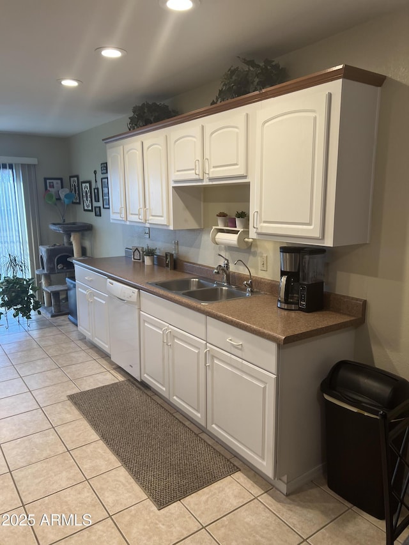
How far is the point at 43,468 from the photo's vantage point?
2.37 meters

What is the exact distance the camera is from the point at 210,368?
244 centimetres

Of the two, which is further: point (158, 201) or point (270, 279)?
point (158, 201)

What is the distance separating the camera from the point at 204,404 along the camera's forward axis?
253cm

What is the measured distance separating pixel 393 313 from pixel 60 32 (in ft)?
7.70

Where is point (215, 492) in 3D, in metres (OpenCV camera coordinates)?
(0.06, 1.18, 2.15)

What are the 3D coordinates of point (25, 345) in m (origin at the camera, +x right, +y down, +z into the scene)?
(-1.95, 0.79, 4.36)

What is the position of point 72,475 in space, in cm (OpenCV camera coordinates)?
(-76, 116, 230)

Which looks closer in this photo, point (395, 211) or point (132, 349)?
point (395, 211)

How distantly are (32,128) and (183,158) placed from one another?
10.4 ft

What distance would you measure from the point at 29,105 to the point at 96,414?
298 centimetres

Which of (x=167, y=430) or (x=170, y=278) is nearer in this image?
(x=167, y=430)

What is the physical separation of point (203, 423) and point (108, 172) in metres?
2.70

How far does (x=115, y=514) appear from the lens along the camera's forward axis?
2014 millimetres

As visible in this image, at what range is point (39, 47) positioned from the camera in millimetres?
2422

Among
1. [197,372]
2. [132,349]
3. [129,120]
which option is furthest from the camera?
[129,120]

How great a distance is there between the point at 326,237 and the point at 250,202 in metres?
0.58

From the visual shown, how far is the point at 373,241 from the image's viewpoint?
215 centimetres

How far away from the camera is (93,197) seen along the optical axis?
5.42 m

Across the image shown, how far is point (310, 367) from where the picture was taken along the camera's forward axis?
6.88 feet

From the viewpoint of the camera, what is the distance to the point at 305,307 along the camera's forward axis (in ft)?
7.57

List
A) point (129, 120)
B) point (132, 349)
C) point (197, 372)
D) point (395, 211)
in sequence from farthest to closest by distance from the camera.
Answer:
point (129, 120)
point (132, 349)
point (197, 372)
point (395, 211)

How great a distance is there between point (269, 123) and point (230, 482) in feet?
6.57
